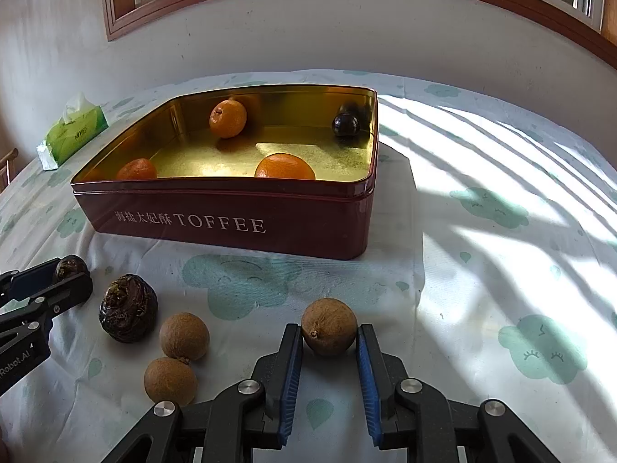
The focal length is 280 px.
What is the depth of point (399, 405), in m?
0.073
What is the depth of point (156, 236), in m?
0.170
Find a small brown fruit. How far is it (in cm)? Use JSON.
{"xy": [184, 334], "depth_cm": 11.0}
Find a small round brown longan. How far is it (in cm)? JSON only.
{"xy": [329, 319], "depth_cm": 11.2}
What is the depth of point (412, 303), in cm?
14.1
